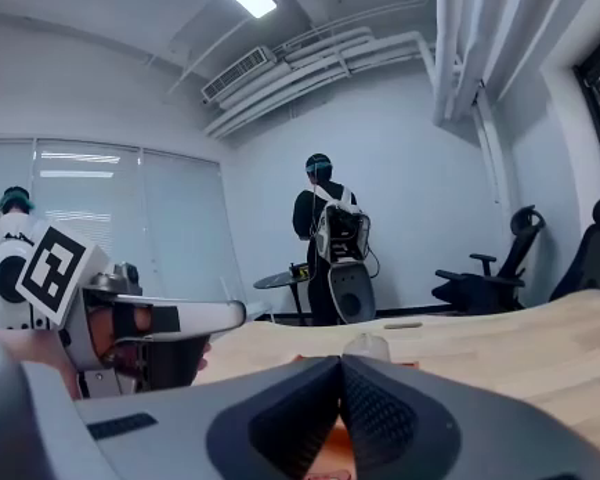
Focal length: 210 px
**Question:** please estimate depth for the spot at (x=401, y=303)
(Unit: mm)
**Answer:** 1947 millimeters

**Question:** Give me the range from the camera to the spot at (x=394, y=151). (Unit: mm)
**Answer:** 1905 millimeters

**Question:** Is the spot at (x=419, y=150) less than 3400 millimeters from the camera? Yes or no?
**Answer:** yes

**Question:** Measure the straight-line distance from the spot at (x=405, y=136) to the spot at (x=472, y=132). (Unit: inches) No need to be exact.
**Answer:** 27 inches

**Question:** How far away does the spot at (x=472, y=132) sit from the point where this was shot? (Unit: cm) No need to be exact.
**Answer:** 150 centimeters

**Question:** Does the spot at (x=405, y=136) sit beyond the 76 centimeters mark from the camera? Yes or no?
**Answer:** yes

